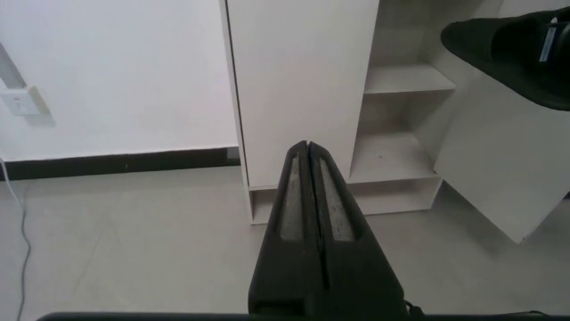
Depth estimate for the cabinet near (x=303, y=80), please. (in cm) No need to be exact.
Approximately 49 centimetres.
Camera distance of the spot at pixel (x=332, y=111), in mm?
Around 539 millimetres.
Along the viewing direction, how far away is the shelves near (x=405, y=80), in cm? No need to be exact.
63 centimetres or so.
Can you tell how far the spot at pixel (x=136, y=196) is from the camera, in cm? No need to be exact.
78 centimetres or so.
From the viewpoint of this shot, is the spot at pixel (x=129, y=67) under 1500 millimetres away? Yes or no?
yes
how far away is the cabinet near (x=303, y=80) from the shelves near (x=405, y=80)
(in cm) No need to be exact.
27 centimetres or so.
